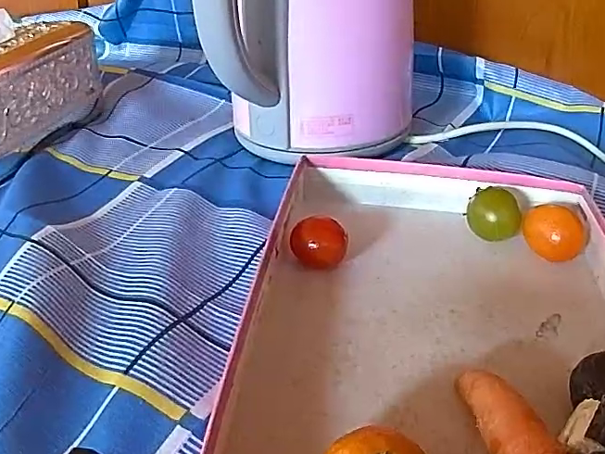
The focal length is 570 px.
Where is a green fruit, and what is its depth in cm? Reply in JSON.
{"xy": [492, 211], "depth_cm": 32.5}
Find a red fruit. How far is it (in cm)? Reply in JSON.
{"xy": [320, 239], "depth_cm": 29.8}
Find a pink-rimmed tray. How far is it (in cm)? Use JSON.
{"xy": [245, 346], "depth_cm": 23.1}
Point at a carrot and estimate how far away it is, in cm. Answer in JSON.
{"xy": [515, 453], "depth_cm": 19.0}
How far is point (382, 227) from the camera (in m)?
0.346
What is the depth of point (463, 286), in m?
0.303
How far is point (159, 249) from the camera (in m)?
0.316
